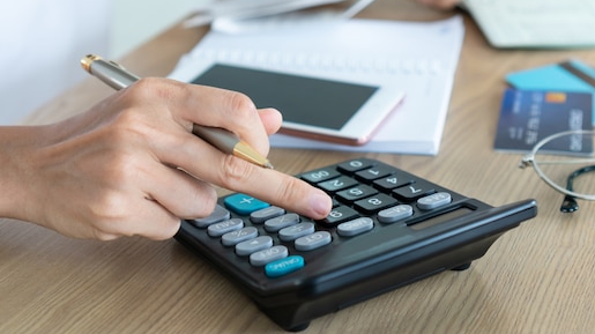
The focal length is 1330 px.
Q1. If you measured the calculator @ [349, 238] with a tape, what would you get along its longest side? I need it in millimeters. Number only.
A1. 192

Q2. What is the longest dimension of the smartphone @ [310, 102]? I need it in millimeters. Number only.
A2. 129

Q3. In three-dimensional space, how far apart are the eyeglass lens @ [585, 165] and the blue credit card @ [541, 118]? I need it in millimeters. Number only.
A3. 69

